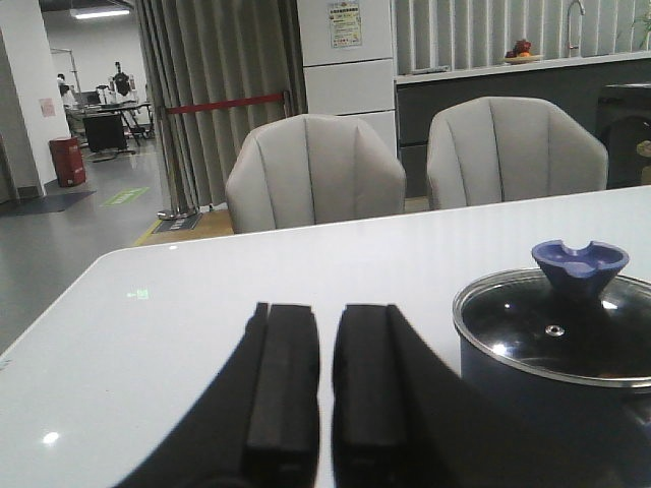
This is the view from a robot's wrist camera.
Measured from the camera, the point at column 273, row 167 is 52.3 inches away.
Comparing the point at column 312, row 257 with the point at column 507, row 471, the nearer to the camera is the point at column 507, row 471.
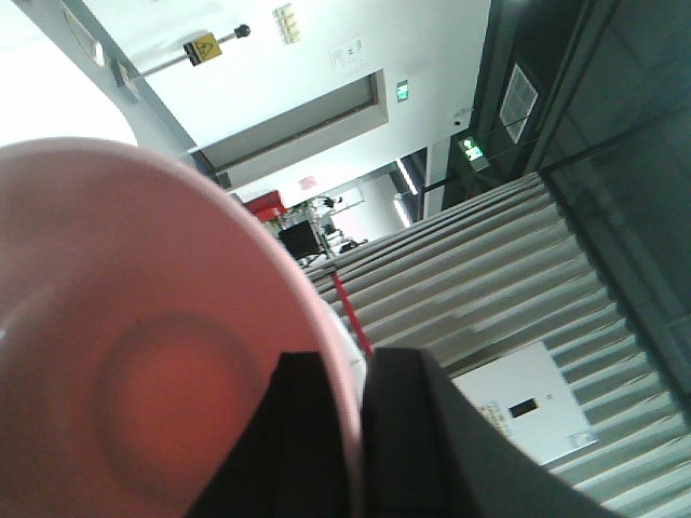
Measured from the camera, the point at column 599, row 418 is 121.4 inches away.
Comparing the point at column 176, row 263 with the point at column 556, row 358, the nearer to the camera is the point at column 176, row 263.
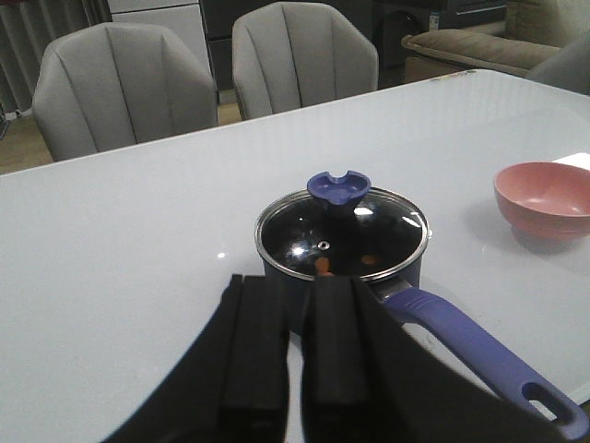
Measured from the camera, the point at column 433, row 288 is 18.9 inches away.
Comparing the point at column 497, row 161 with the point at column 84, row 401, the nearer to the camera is the point at column 84, row 401.
